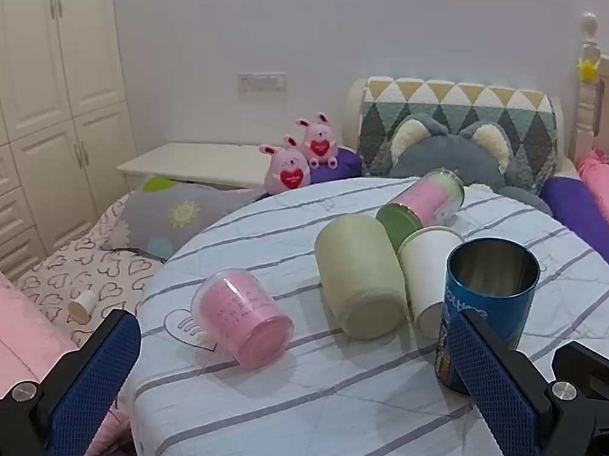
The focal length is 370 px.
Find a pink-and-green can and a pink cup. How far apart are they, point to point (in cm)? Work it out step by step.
Pink-and-green can: at (420, 204), depth ≈ 40.4 cm
Pink cup: at (243, 318), depth ≈ 27.2 cm
Gap across the image ≈ 20.3 cm
Depth gap = 40.4 - 27.2 = 13.2 cm
Total distance = √(gap across the image² + depth gap²) = √(20.3² + 13.2²) = 24.2 cm
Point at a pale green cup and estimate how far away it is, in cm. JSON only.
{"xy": [360, 285], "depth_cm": 29.1}
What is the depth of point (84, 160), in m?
1.784
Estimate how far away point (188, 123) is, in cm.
182.0
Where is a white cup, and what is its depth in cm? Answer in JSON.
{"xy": [429, 273], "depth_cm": 30.0}
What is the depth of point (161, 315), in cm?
34.9
